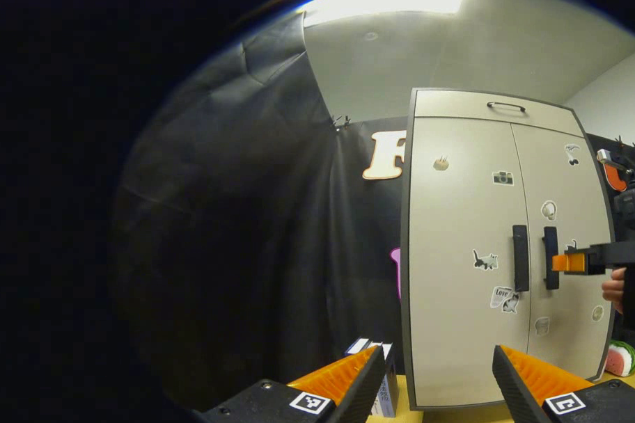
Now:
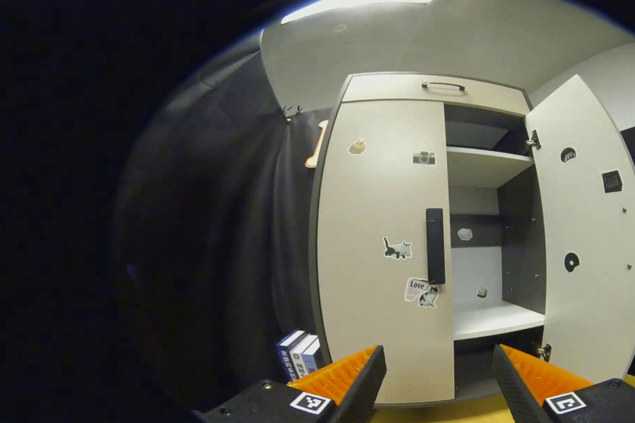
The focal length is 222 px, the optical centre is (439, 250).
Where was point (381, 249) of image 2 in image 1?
[471, 260]
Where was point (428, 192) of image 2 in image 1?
[509, 210]
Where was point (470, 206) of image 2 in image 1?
hidden
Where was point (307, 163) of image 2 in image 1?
[364, 174]
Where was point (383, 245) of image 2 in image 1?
[473, 257]
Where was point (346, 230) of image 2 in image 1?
[437, 242]
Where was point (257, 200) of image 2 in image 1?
[315, 209]
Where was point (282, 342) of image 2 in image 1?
[349, 349]
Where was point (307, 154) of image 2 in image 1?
[363, 166]
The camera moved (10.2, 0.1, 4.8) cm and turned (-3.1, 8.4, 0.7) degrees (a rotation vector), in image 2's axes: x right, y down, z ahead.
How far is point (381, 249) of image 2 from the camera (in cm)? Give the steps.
Same point in image 1: (471, 260)
Lens distortion: small
With the camera's turn undone = (471, 260) rotated by (3.1, -8.4, -0.7) degrees = (438, 248)
Shift in x = 438 − 381 = 57 px
Pixels from centre = 438 − 439 = -1 px
Depth = (focal length × move right − pixels from centre × move ahead) ÷ shift = (222 × 10.2 − (-1) × 4.8) ÷ 57 = (2264.4 − (-4.8)) ÷ 57 = 2269.2 ÷ 57 = 39.8 cm
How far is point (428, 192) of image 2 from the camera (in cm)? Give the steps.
Same point in image 1: (509, 210)
Lens distortion: too large to triangulate
Depth by eye ≈ 40.8 cm
